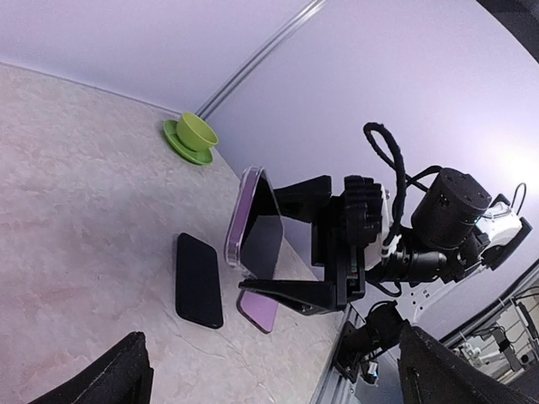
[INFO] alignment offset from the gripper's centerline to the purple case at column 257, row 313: 2 cm left, then 27 cm down
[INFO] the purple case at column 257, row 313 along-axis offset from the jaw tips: 26 cm
